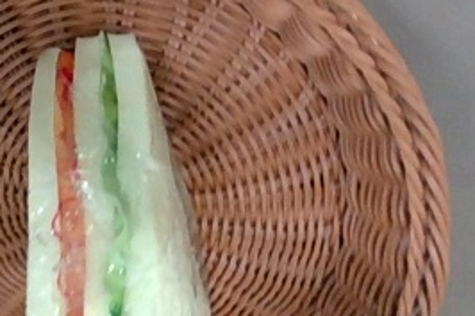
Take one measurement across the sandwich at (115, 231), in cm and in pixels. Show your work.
True size ≈ 6.4 cm
Endpoints: (27, 230), (192, 233)
Apparent size = √((192 − 27)² + (233 − 230)²) = 165 px
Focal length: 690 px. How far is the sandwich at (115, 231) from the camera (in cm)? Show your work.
Distance from the camera = focal length × true size / apparent size = 690 × 6.4 / 165 = 26.8 cm
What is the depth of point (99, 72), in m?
0.284
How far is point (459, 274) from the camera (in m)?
0.332
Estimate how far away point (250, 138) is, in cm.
30.7
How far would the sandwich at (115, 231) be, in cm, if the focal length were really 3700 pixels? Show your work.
Distance from the camera = focal length × true size / apparent size = 3700 × 6.4 / 165 = 143.5 cm
